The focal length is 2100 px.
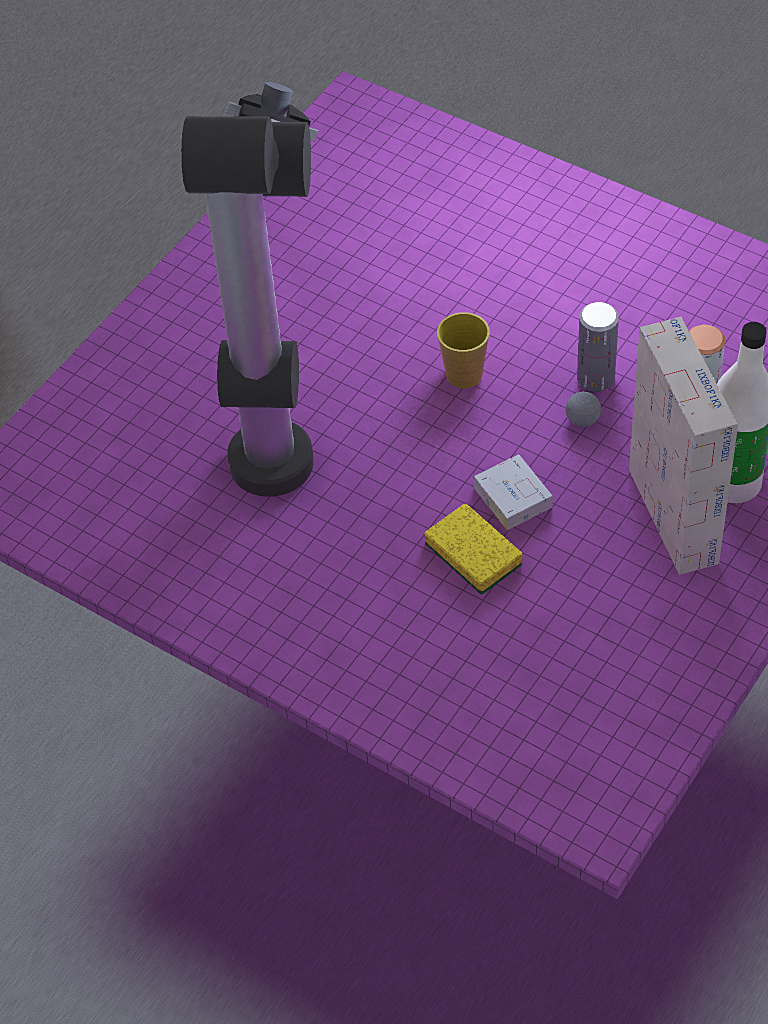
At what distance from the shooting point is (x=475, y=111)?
4.21 m

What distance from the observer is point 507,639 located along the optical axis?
2688mm

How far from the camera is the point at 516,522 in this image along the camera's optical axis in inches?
109.82

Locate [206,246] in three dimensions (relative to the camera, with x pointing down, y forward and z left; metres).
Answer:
(-0.397, 3.136, 0.265)

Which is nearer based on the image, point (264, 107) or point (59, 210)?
point (264, 107)

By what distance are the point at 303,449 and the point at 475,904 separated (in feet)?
2.57

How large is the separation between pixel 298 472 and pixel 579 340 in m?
0.42

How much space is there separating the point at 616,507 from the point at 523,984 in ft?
2.48

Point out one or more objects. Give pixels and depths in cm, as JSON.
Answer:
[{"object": "cup", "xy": [463, 348], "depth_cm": 295.3}, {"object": "box", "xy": [513, 492], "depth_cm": 279.6}]

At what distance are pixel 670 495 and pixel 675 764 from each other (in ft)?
1.14

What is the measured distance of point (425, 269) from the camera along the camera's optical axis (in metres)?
3.09

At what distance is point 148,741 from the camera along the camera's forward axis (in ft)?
11.01

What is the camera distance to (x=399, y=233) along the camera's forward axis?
3133mm

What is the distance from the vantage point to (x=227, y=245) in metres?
2.50

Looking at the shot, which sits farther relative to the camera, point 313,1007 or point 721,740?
point 721,740

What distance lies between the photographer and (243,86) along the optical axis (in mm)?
4282

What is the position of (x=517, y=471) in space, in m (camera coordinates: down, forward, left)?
(-0.054, 2.817, -0.179)

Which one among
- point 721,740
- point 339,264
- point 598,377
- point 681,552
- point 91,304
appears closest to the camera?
point 681,552
